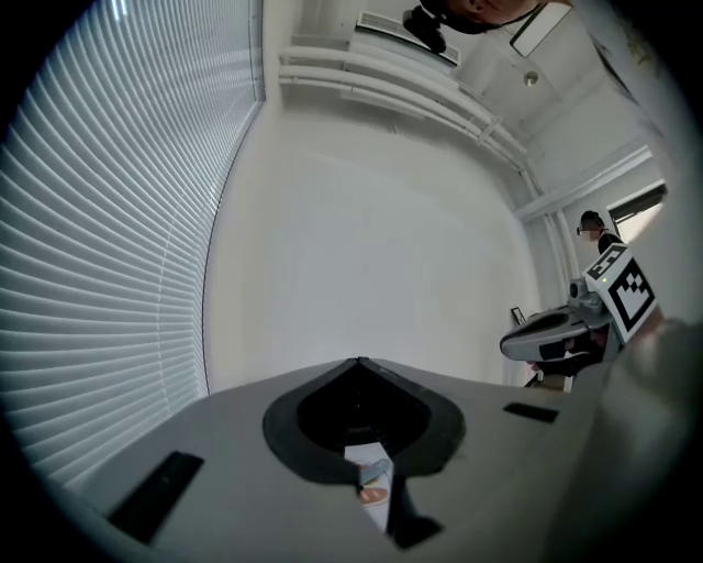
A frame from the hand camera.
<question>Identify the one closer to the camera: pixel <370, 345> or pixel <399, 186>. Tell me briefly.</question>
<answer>I'd say pixel <370, 345>.</answer>
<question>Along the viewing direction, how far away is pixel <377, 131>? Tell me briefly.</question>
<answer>Around 115.0cm.</answer>
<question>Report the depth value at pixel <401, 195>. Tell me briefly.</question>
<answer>I'd say 103.8cm.</answer>
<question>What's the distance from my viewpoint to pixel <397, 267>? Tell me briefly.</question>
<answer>The camera is 91.6cm from pixel <397, 267>.</answer>
